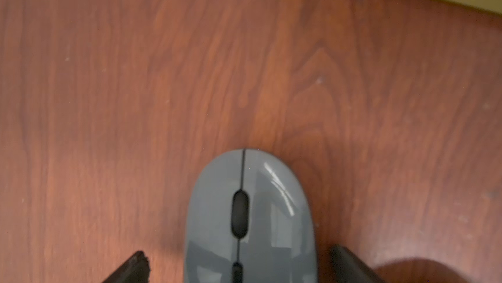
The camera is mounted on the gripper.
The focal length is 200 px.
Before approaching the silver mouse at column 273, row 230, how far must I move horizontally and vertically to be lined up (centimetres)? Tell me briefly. You'd go 1.3 cm to the right and 1.7 cm up.
